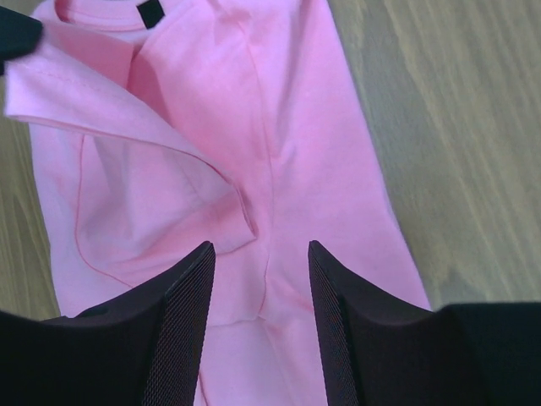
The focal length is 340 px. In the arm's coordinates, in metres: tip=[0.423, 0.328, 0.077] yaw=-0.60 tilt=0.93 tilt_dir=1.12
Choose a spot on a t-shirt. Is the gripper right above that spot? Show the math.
T-shirt: at (213, 126)
Spot straight below the gripper: (281, 240)
Error right in the picture ≈ -0.043 m
Error up in the picture ≈ 0.072 m
Picture right, in the arm's axes = (cos(yaw), sin(yaw)) = (cos(-0.60), sin(-0.60)) = (0.825, -0.565)
Picture up, in the arm's axes = (-sin(yaw), cos(yaw)) = (0.565, 0.825)
Move = error right × picture right + error up × picture up = -0.043 × (0.825, -0.565) + 0.072 × (0.565, 0.825) = (0.005, 0.084) m
Goal = tip + move = (0.423, 0.328) + (0.005, 0.084) = (0.428, 0.412) m
Distance to move = √(0.005² + 0.084²) = 0.084 m
Lined up (within 0.02 m)? 0.084 ≥ 0.02, so no
